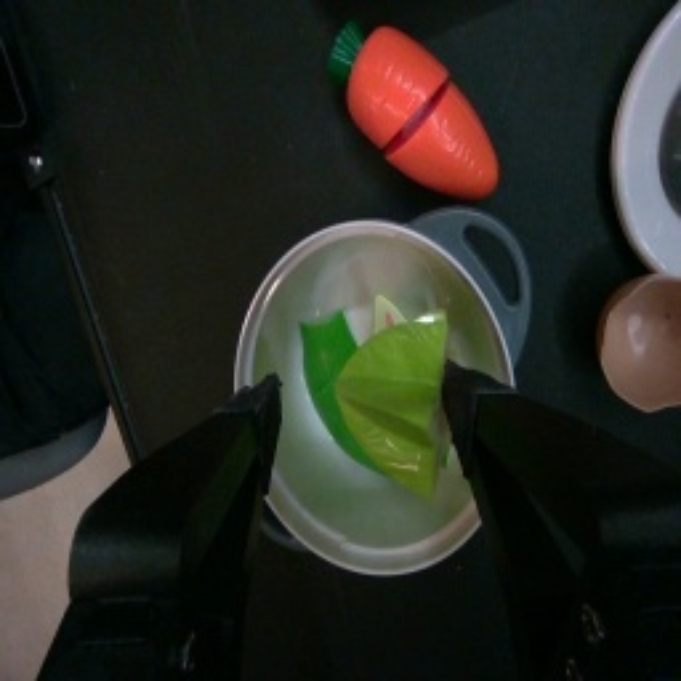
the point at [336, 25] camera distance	246 mm
